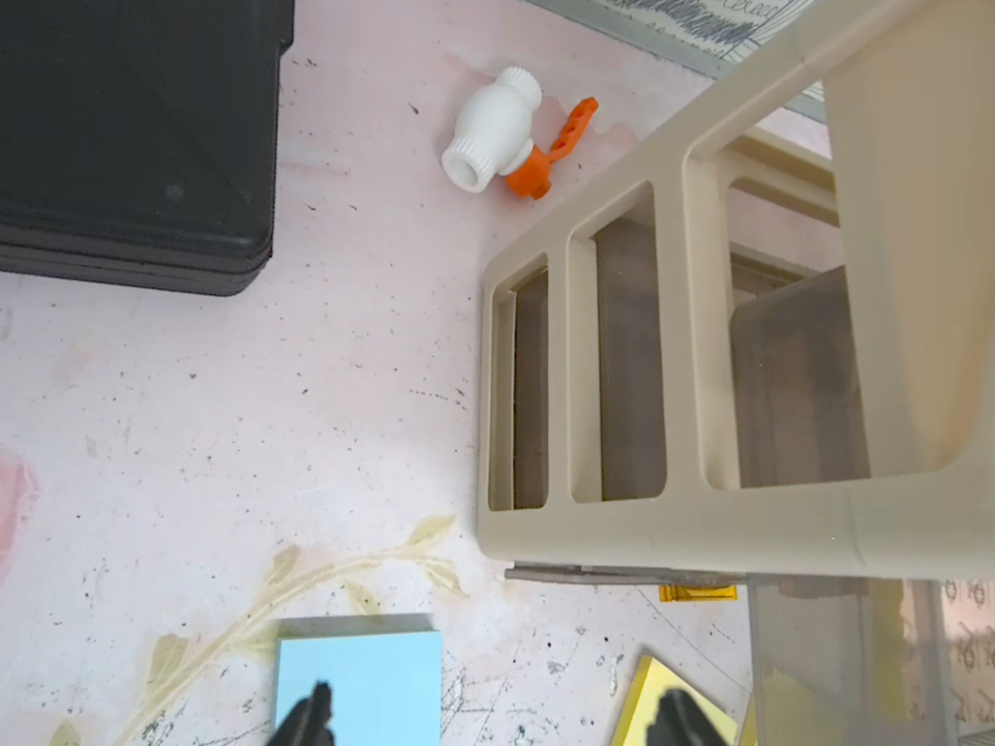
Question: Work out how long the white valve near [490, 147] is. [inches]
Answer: Estimated 2.9 inches.

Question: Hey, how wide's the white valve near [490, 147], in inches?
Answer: Approximately 1.8 inches.

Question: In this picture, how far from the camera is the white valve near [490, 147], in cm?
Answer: Roughly 37.3 centimetres.

